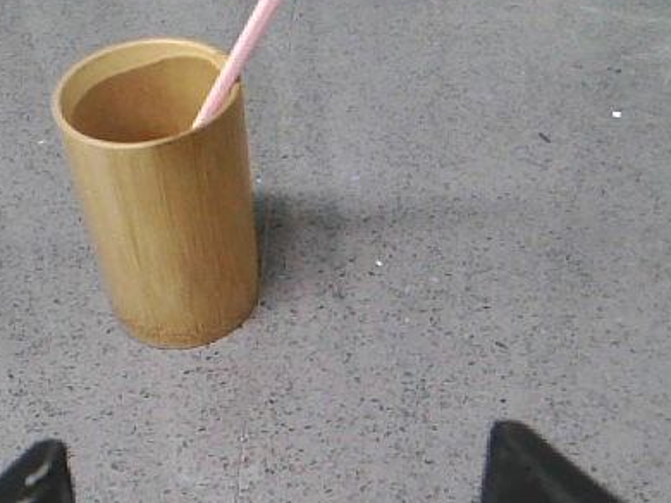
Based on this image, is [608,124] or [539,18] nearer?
[608,124]

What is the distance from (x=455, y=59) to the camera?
613mm

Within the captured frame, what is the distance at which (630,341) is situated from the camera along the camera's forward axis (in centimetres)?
43.0

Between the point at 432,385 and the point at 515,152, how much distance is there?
19.1 cm

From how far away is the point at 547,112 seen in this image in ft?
1.861

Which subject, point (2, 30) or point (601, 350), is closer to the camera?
point (601, 350)

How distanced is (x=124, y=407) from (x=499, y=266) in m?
0.212

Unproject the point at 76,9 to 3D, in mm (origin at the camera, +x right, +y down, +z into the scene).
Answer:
(-205, -192, 663)

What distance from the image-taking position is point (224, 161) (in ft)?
1.166

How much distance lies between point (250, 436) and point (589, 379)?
0.163 m

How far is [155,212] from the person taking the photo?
1.150 ft

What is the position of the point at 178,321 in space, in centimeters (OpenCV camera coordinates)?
(-7.6, 3.4, 40.5)

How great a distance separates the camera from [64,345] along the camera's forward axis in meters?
0.421

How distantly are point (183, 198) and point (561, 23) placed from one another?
1.322 feet

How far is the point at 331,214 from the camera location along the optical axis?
1.624 ft

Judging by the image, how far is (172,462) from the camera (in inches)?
14.76

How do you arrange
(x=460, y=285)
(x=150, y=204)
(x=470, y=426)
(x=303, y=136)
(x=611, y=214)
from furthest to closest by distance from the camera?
(x=303, y=136) → (x=611, y=214) → (x=460, y=285) → (x=470, y=426) → (x=150, y=204)

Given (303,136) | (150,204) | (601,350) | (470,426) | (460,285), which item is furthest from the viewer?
(303,136)

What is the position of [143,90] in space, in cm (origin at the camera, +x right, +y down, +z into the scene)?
(-9.0, -7.6, 39.3)

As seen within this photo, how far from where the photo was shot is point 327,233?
1.585ft

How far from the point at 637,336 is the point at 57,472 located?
0.380 m

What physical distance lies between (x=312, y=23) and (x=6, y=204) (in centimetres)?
27.6
